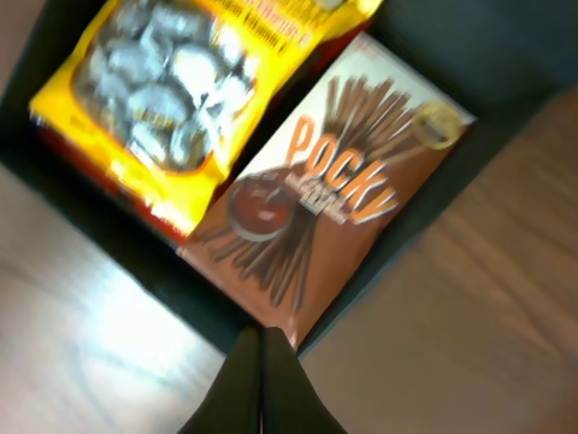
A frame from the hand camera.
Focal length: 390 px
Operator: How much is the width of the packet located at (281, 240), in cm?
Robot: About 7.4cm.
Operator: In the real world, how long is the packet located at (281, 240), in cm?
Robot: About 15.0cm.
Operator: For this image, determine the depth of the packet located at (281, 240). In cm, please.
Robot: About 20.7cm.
